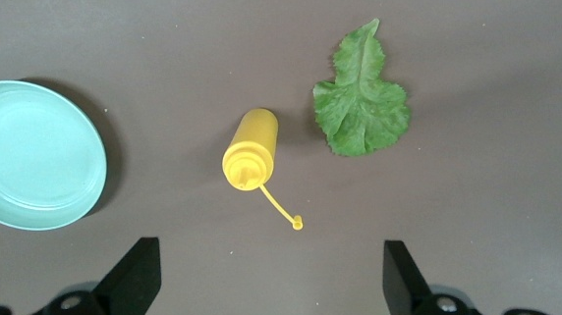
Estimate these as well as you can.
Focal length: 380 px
Which of the two, the yellow squeeze bottle or the leaf, is closer to the gripper's fingertips right now?
the yellow squeeze bottle

Taking the yellow squeeze bottle as the reference point, is the mint green plate at pixel (x=43, y=147) to the right or to the left in the picture?
left

